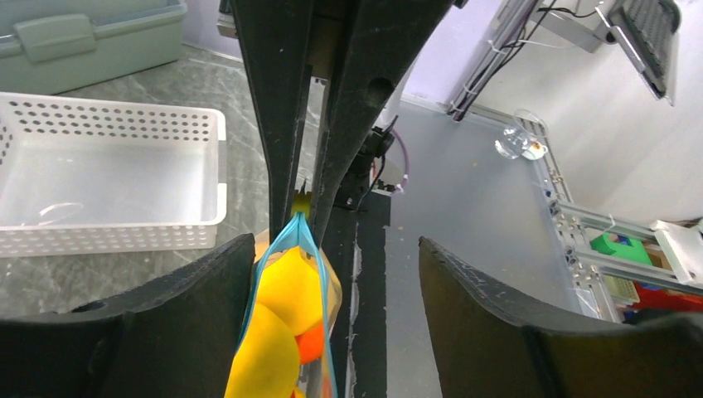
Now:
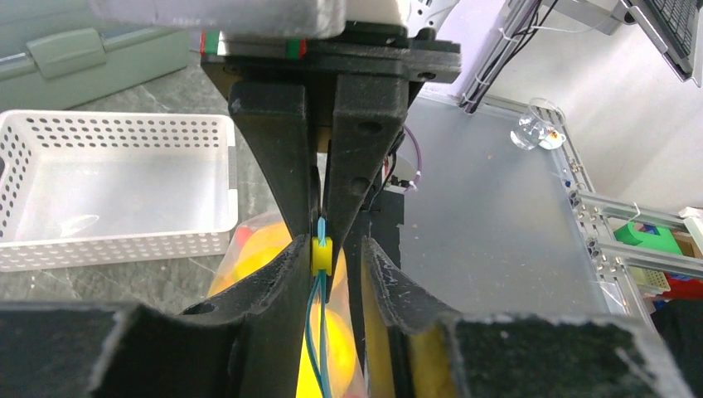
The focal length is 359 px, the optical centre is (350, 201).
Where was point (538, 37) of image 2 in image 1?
[525, 51]
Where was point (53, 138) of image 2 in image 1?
[37, 123]
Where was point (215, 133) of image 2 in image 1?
[205, 127]
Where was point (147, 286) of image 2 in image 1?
[129, 278]
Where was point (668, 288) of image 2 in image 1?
[638, 299]
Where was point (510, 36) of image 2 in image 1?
[498, 49]
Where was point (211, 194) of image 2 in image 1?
[199, 187]
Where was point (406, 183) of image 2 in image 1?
[392, 187]
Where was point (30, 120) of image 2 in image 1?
[13, 104]
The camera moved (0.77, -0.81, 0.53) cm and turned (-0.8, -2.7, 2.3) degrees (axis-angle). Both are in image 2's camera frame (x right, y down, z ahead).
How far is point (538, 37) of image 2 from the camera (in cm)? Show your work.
In image 1: (525, 51)
Lens distortion: small
Without the rotation = (525, 51) rotated by (0.8, 2.7, -2.3) degrees = (541, 34)
Disparity in x = 541 - 538 = 3 px, too small to triangulate
Depth by eye: about 88.4 cm
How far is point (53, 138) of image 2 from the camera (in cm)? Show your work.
In image 1: (37, 123)
Lens distortion: small
Without the rotation = (37, 123) rotated by (0.8, 2.7, -2.3) degrees = (62, 133)
Disparity in x = 62 - 53 = 9 px, too small to triangulate
Depth by eye: about 51.6 cm
